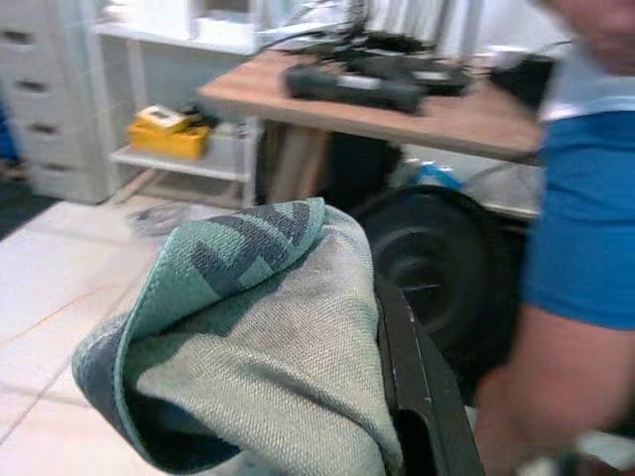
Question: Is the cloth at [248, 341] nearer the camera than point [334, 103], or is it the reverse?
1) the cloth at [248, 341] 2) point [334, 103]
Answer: 1

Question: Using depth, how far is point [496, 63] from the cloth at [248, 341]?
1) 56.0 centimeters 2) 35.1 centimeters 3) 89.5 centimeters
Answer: 3

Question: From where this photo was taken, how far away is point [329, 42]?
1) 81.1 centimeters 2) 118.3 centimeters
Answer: 1

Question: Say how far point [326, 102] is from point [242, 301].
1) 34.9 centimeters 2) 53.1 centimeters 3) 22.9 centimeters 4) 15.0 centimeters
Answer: 2

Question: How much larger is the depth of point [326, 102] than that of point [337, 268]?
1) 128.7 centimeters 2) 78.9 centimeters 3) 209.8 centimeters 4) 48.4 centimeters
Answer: 4

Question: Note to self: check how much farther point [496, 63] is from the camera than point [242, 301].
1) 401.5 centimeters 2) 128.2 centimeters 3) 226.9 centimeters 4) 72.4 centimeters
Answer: 4

